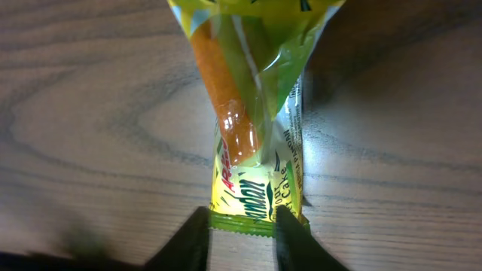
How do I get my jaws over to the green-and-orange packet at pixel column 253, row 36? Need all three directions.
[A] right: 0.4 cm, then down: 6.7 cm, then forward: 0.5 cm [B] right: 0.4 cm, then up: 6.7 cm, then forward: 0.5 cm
B
